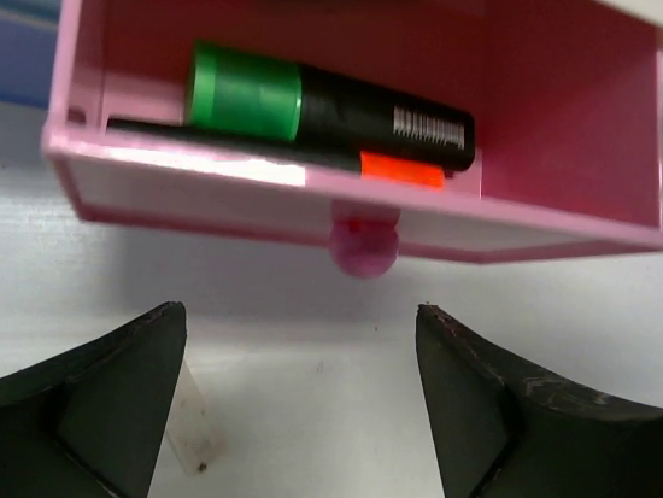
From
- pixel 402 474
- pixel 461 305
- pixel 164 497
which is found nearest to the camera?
pixel 164 497

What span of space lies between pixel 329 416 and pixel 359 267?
14.8 centimetres

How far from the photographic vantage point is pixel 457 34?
0.190 meters

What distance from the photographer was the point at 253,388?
23.3 centimetres

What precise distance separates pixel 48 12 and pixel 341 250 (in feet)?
0.354

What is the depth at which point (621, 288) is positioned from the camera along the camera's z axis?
361 millimetres

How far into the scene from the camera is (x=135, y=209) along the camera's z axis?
0.116m

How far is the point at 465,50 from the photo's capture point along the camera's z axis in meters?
0.192

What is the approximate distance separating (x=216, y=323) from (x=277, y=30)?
13.5 centimetres

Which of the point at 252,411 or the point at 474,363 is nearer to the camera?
the point at 474,363

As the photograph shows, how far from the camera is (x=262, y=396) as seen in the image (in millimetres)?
234

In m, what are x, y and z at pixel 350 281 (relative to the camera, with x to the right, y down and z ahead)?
(0.010, 0.018, 0.262)

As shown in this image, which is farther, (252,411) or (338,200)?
(252,411)

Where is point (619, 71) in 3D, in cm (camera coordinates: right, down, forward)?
(8.7, -5.4, 14.6)

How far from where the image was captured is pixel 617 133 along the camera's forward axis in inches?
5.74

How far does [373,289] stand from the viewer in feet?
0.879

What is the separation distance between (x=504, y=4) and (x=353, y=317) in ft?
0.530

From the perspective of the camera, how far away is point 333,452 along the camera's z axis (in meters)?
0.248

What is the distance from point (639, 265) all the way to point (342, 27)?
1.067 feet

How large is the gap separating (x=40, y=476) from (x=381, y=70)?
0.158 metres

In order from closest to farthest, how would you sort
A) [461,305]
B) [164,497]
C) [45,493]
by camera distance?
[45,493], [164,497], [461,305]

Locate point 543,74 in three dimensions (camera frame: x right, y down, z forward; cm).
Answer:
(7.5, -6.2, 17.0)

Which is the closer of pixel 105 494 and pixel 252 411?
pixel 105 494
